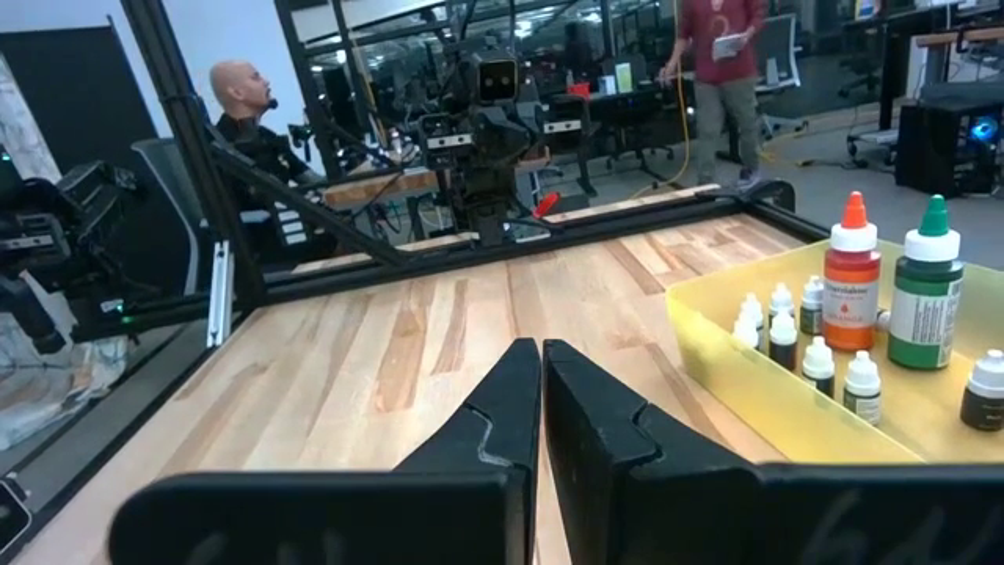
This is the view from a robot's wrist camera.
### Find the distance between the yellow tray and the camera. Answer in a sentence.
Along the camera's viewing axis, the yellow tray is 11.1 in out.

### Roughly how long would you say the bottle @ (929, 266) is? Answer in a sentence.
The actual length of the bottle @ (929, 266) is close to 4.7 in.

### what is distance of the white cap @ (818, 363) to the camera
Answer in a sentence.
Looking through the camera, the white cap @ (818, 363) is about 13.0 in away.

